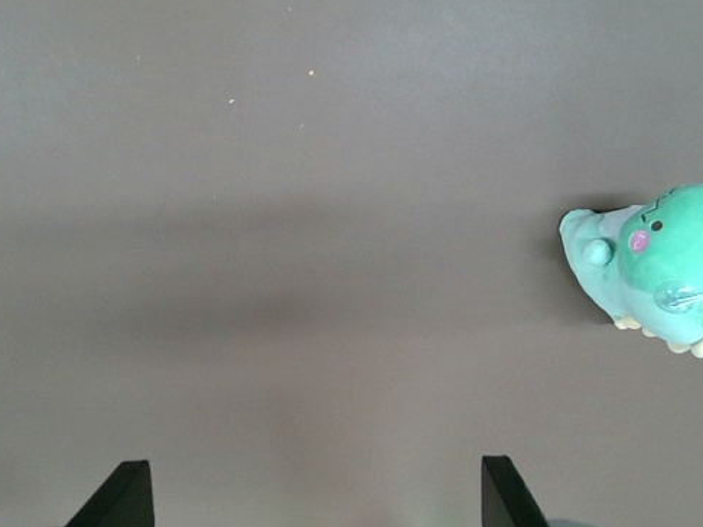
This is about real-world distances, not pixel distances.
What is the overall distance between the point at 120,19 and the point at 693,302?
0.554 meters

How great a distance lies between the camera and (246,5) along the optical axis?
52.5 centimetres

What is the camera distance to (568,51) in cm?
52.7

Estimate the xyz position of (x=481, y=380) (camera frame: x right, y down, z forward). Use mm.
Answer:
(143, 129, 615)

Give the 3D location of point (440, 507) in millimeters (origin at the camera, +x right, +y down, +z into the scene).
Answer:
(106, 290, 659)

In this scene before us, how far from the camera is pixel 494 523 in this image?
0.459ft

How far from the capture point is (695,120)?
0.539m

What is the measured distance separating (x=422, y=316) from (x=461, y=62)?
25.9 cm

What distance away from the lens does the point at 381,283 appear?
23.26 inches

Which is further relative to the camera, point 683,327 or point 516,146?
point 516,146

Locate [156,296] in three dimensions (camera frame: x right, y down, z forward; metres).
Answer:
(-0.210, 0.036, 0.601)

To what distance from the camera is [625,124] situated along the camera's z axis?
0.543 metres

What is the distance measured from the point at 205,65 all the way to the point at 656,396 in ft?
1.942

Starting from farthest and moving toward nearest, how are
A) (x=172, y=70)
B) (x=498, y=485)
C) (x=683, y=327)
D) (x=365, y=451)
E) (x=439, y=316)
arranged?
1. (x=365, y=451)
2. (x=439, y=316)
3. (x=172, y=70)
4. (x=683, y=327)
5. (x=498, y=485)

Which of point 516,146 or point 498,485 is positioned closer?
point 498,485

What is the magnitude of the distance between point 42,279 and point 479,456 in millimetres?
524

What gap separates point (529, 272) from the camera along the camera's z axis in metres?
0.583

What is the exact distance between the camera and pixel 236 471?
2.143 feet

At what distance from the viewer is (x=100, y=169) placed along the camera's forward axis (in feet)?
1.864

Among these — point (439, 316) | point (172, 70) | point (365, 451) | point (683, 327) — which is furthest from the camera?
point (365, 451)

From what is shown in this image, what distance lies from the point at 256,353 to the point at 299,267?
109 millimetres

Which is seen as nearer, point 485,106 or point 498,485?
point 498,485

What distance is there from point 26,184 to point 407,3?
1.389 ft
